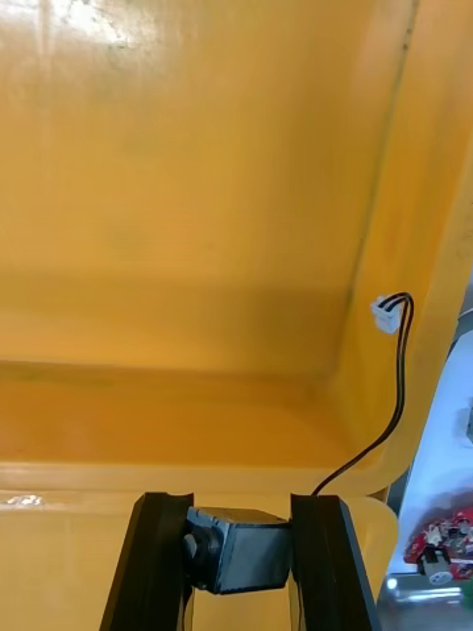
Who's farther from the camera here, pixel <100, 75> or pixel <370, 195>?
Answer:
Pixel <370, 195> is farther.
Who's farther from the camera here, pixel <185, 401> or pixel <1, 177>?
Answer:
Pixel <185, 401> is farther.
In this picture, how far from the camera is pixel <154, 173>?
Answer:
Its depth is about 231 mm.
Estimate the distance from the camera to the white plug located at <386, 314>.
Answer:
Around 230 mm.
